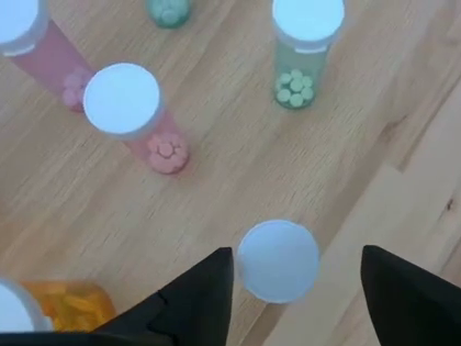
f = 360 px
the white cap at (277, 250) L-R distance from jaws ... left: 6 millimetres
the pink bottle at (11, 25) side relative to gripper (left/right) ... left
forward gripper travel left to the pink bottle at (11, 25) ... 39 millimetres
the white cap at (277, 250) vertical displacement from end effector boresight, wrist camera ... up: 3 millimetres
